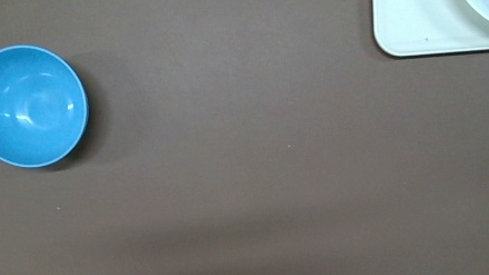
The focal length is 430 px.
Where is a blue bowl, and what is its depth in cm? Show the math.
Position in the image: (27, 101)
Endpoints: (27, 46), (27, 166)
Size in the image = 166 - 46 = 120 px
Actual size ≈ 13.6 cm
Distance from the camera = focal length × actual size / size in the image = 430 × 13.6 / 120 = 48.7 cm
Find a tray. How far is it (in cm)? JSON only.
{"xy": [421, 13], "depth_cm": 51.9}
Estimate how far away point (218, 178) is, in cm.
54.3
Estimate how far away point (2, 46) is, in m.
0.520
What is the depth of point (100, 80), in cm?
52.6
